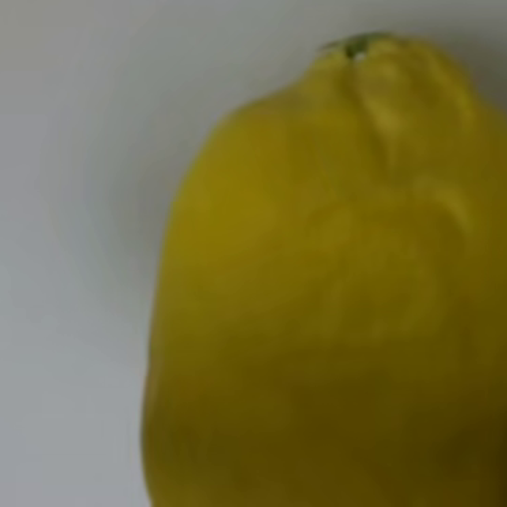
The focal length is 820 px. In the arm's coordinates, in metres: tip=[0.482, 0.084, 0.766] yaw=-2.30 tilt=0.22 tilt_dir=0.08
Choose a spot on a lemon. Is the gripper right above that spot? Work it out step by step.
Lemon: pixel (359, 303)
Where the gripper would land: (248, 396)
Gap right in the image ≈ 0.015 m
Gap up in the image ≈ 0.019 m
Image right, in the arm's axes = (cos(yaw), sin(yaw)) = (cos(-2.30), sin(-2.30)) = (-0.666, -0.746)
Image up, in the arm's axes = (-sin(yaw), cos(yaw)) = (0.746, -0.666)
Move = gap right × image right + gap up × image up = 0.015 × (-0.666, -0.746) + 0.019 × (0.746, -0.666) = (0.004, -0.024) m
Target = tip + move = (0.482, 0.084) + (0.004, -0.024) = (0.486, 0.060) m
Distance to move = √(0.004² + (-0.024)²) = 0.024 m
Lined up (within 0.02 m)? 0.024 ≥ 0.02, so no
